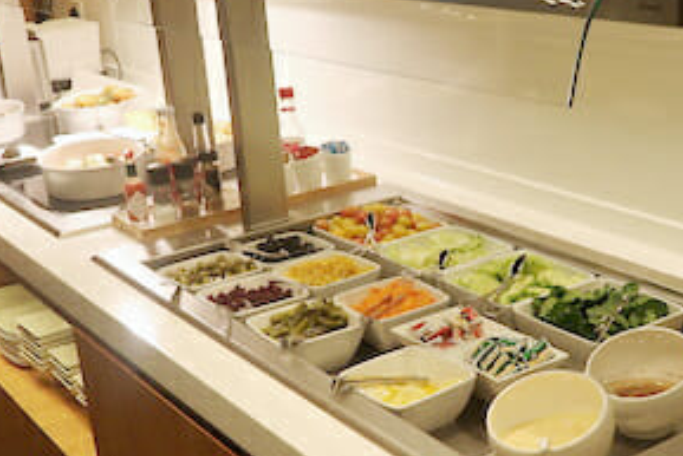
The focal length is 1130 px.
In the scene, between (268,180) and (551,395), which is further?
(268,180)

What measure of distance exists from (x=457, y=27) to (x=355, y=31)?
812 mm

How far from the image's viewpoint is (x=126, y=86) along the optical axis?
9.81 feet

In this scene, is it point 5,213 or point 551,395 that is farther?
point 5,213

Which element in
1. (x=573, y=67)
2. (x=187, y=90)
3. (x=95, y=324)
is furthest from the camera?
(x=187, y=90)

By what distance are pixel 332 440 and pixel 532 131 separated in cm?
86

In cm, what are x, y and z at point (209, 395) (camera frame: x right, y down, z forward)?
(-16, 21, 140)

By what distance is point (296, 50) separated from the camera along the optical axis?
8.33 feet

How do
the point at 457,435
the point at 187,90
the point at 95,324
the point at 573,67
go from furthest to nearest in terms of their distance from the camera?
1. the point at 187,90
2. the point at 95,324
3. the point at 457,435
4. the point at 573,67

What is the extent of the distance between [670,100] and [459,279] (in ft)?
1.33

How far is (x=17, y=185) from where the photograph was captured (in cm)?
238

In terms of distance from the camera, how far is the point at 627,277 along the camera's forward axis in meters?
1.57

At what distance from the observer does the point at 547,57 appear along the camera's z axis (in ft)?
3.91

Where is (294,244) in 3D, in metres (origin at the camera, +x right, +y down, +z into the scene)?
(-0.07, 0.03, 1.88)

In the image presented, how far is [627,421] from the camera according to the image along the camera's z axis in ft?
3.89

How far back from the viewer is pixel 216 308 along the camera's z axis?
161cm

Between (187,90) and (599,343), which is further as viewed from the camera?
(187,90)

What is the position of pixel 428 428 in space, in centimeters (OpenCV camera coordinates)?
(10, 23, 129)

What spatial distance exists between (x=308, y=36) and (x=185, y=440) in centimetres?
118

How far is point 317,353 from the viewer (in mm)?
1455

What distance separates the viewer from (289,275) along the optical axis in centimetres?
173

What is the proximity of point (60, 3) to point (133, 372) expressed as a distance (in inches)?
91.3

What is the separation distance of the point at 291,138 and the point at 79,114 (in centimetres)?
63
